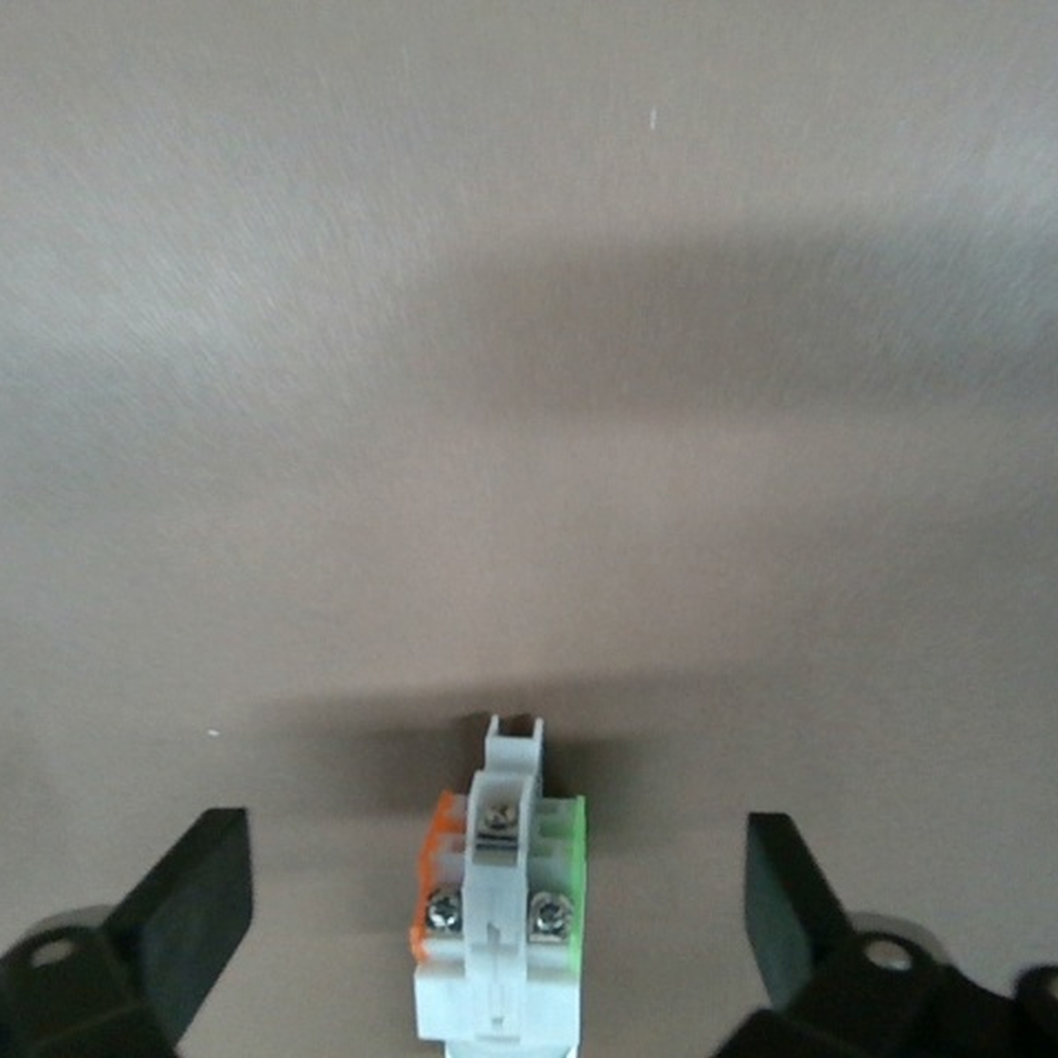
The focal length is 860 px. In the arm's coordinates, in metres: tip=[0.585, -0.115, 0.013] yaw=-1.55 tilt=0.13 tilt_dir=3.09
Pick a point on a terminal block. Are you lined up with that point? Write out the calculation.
Terminal block: at (497, 904)
Where the gripper would land: (497, 861)
Error right in the picture ~ 0.001 m
Error up in the picture ~ 0.003 m
Picture right, in the arm's axes = (cos(yaw), sin(yaw)) = (cos(-1.55), sin(-1.55)) = (0.021, -1.000)
Picture up, in the arm's axes = (-sin(yaw), cos(yaw)) = (1.000, 0.021)
Move = error right * picture right + error up * picture up = 0.001 * (0.021, -1.000) + 0.003 * (1.000, 0.021) = (0.003, -0.001) m
Goal = tip + move = (0.585, -0.115) + (0.003, -0.001) = (0.588, -0.116) m
Distance to move = sqrt(0.003**2 + (-0.001)**2) = 0.003 m
Lined up (within 0.02 m)? 0.003 < 0.02, so yes
